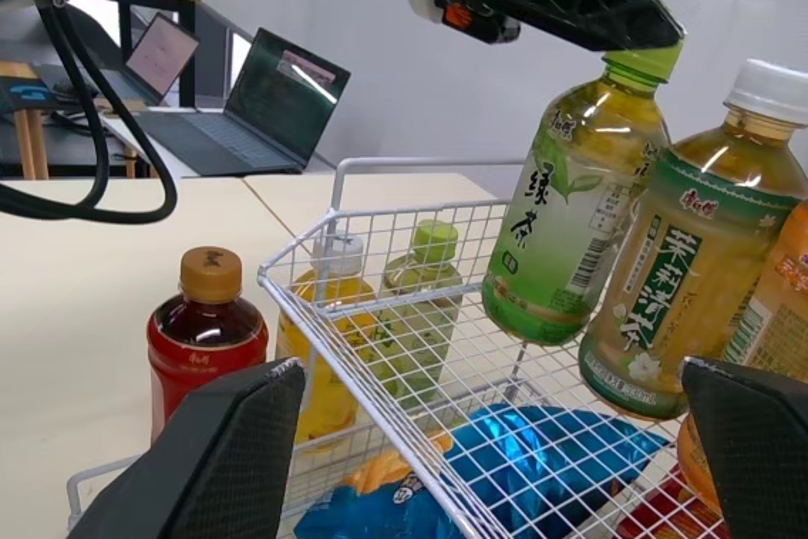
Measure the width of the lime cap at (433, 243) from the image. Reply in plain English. Approximately 0.031 m.
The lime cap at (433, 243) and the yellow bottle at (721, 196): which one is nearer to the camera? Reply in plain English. It looks like the yellow bottle is nearer.
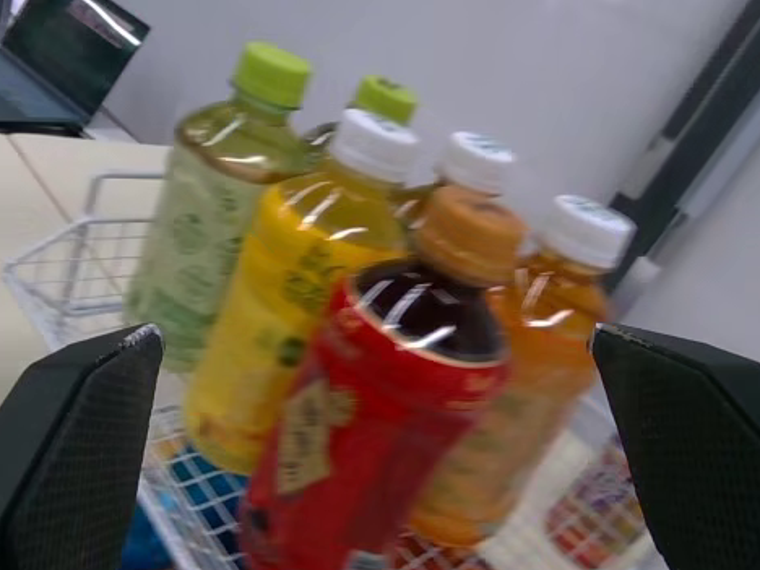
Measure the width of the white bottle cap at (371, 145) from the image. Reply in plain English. Approximately 0.033 m.
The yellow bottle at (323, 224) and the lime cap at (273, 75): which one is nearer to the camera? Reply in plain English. It looks like the yellow bottle is nearer.
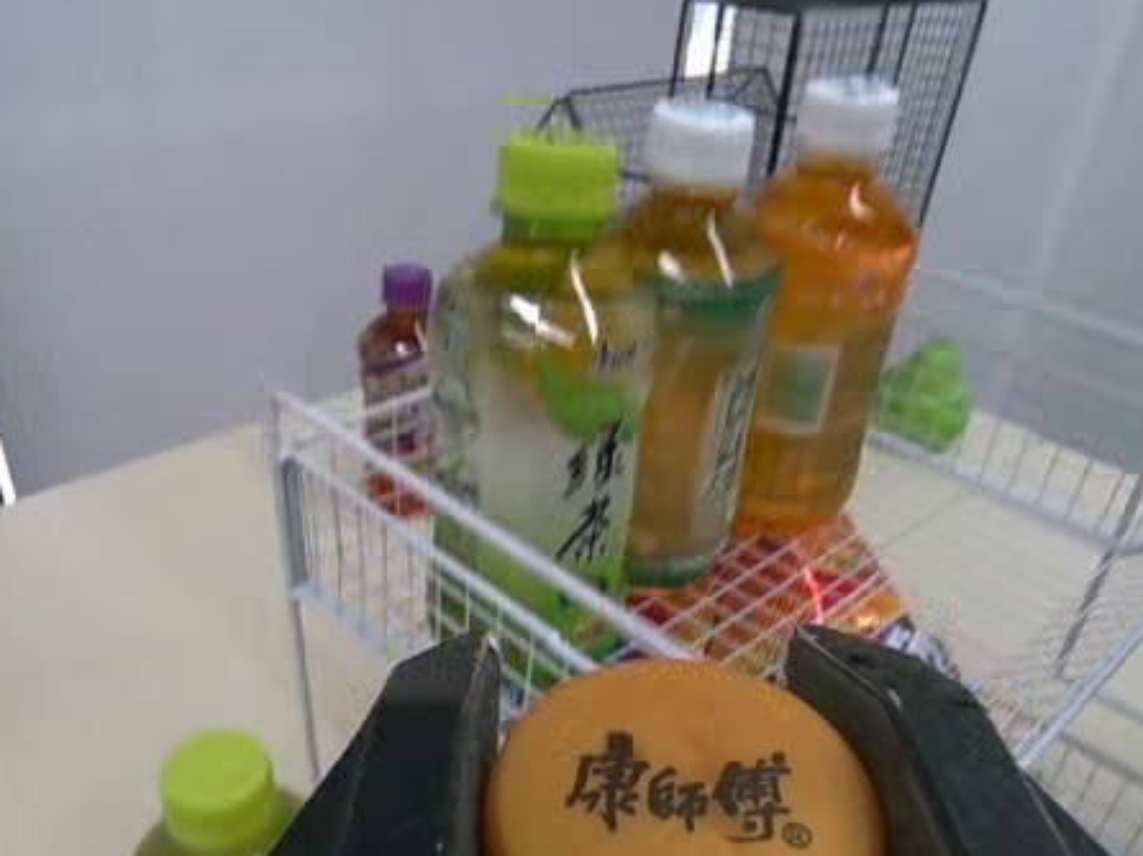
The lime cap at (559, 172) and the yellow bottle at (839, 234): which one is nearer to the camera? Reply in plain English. It looks like the lime cap is nearer.
